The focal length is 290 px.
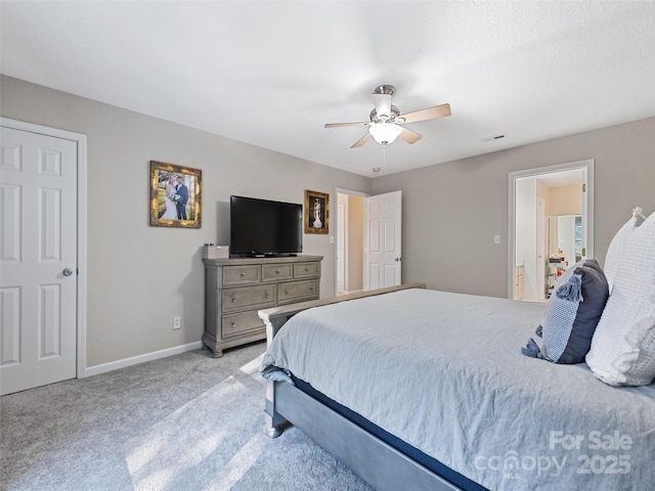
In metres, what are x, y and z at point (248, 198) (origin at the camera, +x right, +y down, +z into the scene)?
(-0.95, -0.56, 3.42)

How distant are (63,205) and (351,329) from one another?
8.75 feet

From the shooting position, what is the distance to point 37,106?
231 cm

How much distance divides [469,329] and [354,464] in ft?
2.74

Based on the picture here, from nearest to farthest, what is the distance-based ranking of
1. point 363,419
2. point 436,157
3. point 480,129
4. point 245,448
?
point 363,419
point 245,448
point 480,129
point 436,157

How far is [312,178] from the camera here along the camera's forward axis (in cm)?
439

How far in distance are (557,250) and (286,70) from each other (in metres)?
6.90

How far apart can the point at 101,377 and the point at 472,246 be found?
4.50 m

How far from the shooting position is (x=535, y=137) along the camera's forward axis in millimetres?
3344

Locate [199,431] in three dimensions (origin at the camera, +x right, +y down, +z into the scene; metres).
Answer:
(-0.80, 1.16, 1.78)

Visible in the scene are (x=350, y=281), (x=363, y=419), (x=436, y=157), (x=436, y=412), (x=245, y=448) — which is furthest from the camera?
(x=350, y=281)

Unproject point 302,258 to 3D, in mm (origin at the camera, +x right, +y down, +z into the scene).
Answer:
(-327, 167, 3717)

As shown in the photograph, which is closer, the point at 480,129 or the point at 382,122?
the point at 382,122

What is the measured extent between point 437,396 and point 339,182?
13.5ft

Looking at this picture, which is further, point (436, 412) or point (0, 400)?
point (0, 400)

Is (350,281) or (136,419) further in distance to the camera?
(350,281)

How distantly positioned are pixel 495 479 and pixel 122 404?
2.38 metres

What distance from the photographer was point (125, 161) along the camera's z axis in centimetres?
274

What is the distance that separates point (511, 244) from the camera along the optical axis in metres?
3.71

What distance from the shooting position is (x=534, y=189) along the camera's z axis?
16.5ft

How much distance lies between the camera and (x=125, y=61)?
6.62ft

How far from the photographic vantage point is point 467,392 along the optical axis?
0.96 metres

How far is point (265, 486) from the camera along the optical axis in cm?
137
